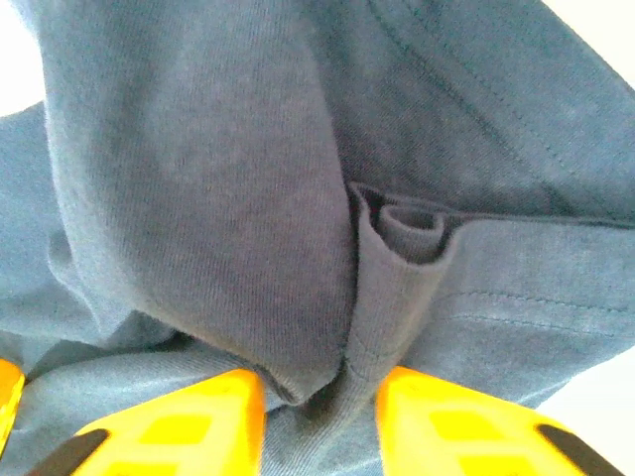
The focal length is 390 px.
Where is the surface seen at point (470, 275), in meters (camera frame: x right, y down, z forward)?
(0.044, 0.010, 0.109)

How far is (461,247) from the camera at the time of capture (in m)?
0.105

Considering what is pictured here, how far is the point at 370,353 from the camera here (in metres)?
0.090

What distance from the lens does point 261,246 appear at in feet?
0.327

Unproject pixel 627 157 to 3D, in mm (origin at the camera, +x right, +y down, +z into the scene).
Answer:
(77, -20, 95)

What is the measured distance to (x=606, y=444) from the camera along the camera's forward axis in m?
0.133

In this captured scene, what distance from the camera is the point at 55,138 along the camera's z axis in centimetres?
9.8

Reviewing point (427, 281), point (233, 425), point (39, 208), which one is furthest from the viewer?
point (39, 208)

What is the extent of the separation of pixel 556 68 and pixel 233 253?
3.51 inches

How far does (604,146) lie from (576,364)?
0.060m

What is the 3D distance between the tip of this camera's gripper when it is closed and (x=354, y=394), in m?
0.009

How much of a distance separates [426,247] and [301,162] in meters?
0.038

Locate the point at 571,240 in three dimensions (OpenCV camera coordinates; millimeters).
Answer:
(68, 0, 102)

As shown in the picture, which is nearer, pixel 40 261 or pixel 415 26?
pixel 415 26

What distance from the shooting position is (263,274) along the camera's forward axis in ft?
0.325

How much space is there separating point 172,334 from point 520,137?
0.128 meters

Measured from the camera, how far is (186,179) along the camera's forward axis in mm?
99

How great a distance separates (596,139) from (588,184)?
1.2 centimetres

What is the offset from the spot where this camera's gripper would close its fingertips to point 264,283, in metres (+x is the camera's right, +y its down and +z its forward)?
(-0.014, -0.024, 0.006)

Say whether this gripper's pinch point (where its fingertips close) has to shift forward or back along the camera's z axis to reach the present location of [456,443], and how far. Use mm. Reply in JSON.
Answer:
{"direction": "back", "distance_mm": 33}

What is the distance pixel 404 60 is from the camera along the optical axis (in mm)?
104

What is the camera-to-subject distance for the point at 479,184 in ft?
0.358

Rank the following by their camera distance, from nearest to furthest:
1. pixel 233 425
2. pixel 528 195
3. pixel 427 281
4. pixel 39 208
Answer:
1. pixel 233 425
2. pixel 427 281
3. pixel 528 195
4. pixel 39 208

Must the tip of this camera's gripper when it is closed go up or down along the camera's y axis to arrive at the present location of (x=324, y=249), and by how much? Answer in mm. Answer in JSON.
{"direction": "up", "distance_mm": 32}

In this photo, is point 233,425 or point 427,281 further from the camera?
point 427,281

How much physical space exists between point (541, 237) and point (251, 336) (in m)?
0.081

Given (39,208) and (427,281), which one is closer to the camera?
(427,281)
